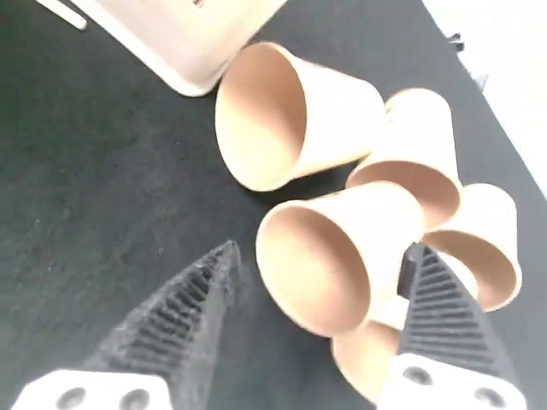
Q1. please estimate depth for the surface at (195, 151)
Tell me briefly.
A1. 22.3 centimeters or so.

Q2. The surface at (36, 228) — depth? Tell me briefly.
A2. The camera is 17.1 centimeters from the surface at (36, 228).

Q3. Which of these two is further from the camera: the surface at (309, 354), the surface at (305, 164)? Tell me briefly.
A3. The surface at (309, 354) is the more distant one.

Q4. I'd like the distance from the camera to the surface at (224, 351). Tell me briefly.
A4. 20.9 centimeters or so.

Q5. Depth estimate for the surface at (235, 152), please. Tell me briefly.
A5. Estimated at 23.2 centimeters.

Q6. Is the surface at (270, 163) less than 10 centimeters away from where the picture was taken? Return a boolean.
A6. false

